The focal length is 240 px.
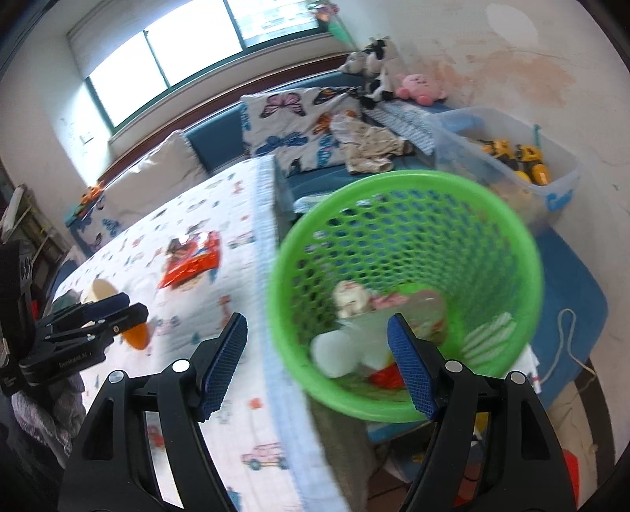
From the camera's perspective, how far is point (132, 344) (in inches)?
9.84

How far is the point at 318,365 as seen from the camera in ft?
0.635

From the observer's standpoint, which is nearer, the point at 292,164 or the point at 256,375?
the point at 256,375

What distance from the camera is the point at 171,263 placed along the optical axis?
0.333 meters

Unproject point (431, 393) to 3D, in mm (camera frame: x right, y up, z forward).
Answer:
(38, -46, 64)

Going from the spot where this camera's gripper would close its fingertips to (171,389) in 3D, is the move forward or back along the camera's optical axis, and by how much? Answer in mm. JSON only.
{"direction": "back", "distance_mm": 72}

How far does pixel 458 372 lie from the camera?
6.7cm

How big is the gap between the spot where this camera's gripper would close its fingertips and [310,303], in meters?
0.151

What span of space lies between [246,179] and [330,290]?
0.307 metres

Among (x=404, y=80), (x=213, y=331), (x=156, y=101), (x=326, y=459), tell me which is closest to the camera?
(x=326, y=459)

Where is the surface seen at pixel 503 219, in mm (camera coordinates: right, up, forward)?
(189, 35, 192)

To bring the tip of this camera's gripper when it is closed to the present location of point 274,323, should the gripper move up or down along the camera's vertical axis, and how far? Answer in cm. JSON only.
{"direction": "down", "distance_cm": 2.8}

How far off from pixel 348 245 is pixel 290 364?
0.189 metres

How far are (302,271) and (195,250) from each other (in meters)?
0.176

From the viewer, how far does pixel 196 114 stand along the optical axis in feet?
3.937

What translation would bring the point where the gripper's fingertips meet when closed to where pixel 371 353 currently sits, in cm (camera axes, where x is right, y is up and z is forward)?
(4.7, -5.1, 6.9)

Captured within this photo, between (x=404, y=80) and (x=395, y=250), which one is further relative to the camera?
(x=404, y=80)

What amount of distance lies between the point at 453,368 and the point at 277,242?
0.282 meters

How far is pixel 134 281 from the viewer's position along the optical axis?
14.76 inches

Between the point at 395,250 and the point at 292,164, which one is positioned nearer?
the point at 395,250

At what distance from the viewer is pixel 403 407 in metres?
0.137

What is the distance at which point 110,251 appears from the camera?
50.8 cm

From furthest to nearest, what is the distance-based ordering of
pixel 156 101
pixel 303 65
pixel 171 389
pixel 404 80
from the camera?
pixel 156 101 → pixel 303 65 → pixel 404 80 → pixel 171 389

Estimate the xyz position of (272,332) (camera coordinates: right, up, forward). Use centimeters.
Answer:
(-4.0, -7.2, 21.2)

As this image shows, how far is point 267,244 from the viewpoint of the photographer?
32.5 cm

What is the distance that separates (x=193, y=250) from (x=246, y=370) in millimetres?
207

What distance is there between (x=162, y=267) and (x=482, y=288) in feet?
1.665
